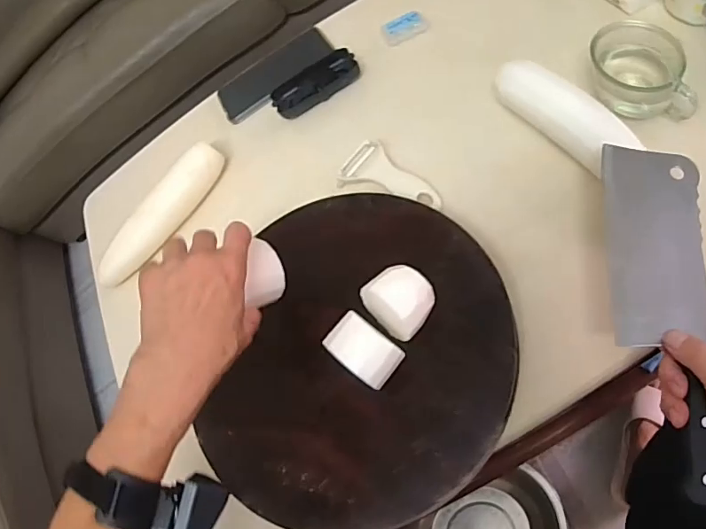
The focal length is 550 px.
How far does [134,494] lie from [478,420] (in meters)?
0.258

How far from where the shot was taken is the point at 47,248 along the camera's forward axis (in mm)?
1424

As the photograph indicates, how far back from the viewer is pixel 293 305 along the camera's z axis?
495mm

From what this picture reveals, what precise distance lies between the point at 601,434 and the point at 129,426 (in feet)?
2.520

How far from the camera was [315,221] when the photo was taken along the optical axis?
1.743 ft

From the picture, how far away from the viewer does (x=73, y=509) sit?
28.1 cm

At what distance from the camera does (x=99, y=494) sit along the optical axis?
28.3 cm

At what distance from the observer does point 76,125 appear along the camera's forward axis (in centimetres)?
110.0

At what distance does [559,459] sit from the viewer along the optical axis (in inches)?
32.76

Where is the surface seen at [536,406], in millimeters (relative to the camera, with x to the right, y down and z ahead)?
(159, 122, 443)

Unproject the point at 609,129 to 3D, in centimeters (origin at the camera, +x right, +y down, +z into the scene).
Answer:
(23.0, -12.9, 45.0)

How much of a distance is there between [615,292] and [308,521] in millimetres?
310

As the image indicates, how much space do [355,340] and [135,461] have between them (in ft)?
0.620

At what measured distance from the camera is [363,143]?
599mm

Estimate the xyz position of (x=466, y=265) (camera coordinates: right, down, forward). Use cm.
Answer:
(9.6, 0.0, 45.8)

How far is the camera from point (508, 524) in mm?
808
